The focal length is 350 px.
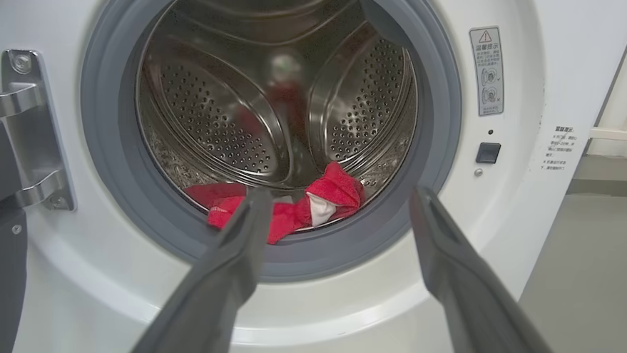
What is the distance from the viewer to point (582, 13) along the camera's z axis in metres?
0.256

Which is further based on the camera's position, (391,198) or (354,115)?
(354,115)

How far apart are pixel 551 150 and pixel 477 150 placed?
0.070 m

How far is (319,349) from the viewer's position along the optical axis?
0.419m

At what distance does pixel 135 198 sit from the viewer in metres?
0.328

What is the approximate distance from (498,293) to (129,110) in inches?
12.83

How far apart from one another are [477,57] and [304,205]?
253 millimetres

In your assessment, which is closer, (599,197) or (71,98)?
(71,98)

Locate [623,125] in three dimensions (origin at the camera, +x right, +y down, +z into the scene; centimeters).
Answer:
(129.2, -20.7, 132.0)

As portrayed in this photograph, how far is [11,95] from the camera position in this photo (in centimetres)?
24.7

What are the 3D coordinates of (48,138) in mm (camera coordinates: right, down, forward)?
(-213, -30, 287)

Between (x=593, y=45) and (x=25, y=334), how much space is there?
0.607m

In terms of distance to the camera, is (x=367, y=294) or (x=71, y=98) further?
(x=367, y=294)

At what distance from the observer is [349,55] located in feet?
1.836

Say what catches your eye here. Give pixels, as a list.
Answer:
- drum (268,90)

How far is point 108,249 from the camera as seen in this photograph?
1.152 feet

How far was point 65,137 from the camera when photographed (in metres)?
0.294

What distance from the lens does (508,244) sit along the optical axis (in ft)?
1.214
